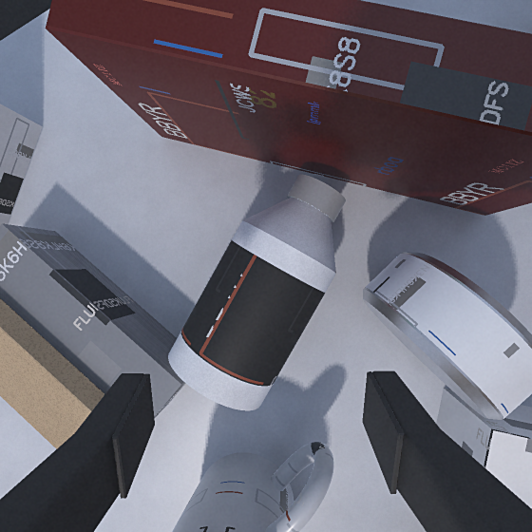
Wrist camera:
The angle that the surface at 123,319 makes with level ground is 90 deg.
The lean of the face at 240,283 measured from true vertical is 70 deg.
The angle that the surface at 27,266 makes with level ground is 0 deg.
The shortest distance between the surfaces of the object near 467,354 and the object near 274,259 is 1.7 cm.
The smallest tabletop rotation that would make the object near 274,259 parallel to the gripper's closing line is 60 deg.
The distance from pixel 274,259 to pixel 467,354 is 9.0 cm.
